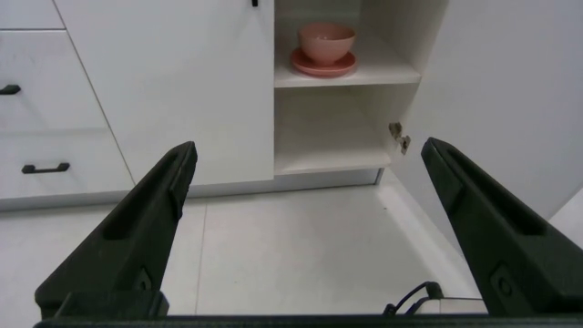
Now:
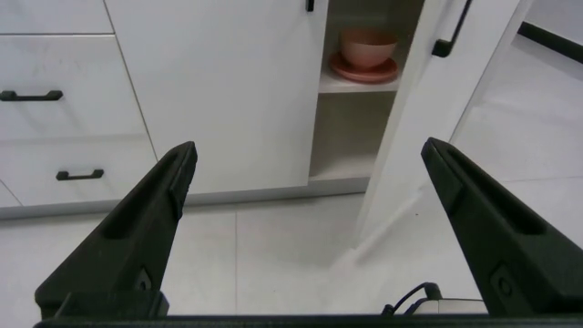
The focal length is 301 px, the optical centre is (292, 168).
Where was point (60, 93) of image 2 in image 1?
[17, 87]
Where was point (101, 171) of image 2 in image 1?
[67, 165]
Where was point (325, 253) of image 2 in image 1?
[289, 247]
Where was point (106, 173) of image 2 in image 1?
[71, 166]
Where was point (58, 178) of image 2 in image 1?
[24, 171]
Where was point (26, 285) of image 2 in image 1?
out of view
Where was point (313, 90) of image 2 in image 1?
[269, 86]
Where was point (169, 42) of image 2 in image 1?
[121, 37]
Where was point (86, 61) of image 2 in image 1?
[40, 56]
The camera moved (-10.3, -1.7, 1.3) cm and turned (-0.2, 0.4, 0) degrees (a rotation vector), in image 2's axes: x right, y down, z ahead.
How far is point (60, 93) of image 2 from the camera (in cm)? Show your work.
In image 1: (17, 87)
Lens distortion: small
Corrected for the turn = (17, 87) rotated by (0.2, -0.4, 0) degrees = (13, 85)
Disparity in x = 13 − 60 = -47 px
Pixels from centre = 13 − 292 = -279 px
Depth = (focal length × move right − pixels from centre × move ahead) ÷ disparity = (301 × (-10.3) − (-279) × 1.3) ÷ (-47) = (-3100.3 − (-362.7)) ÷ (-47) = -2737.6 ÷ (-47) = 58.2 cm
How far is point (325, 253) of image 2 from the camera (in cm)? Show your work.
In image 1: (289, 247)
Lens distortion: small
Corrected for the turn = (289, 247) rotated by (0.2, -0.4, 0) degrees = (287, 246)
Disparity in x = 287 − 325 = -38 px
Pixels from centre = 287 − 292 = -5 px
Depth = (focal length × move right − pixels from centre × move ahead) ÷ disparity = (301 × (-10.3) − (-5) × 1.3) ÷ (-38) = (-3100.3 − (-6.5)) ÷ (-38) = -3093.8 ÷ (-38) = 81.4 cm
